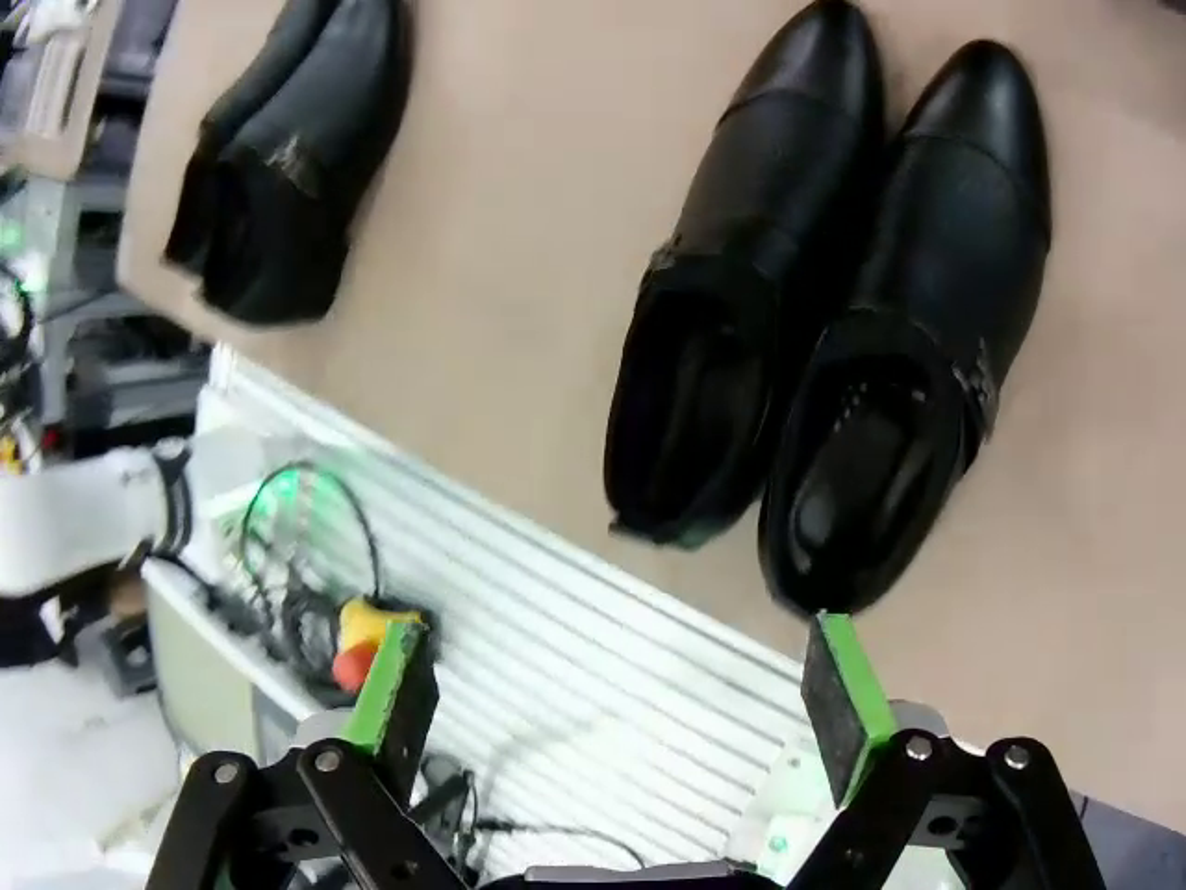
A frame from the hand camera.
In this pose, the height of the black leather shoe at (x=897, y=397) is 10 centimetres.
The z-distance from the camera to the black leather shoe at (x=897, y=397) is 22 centimetres.
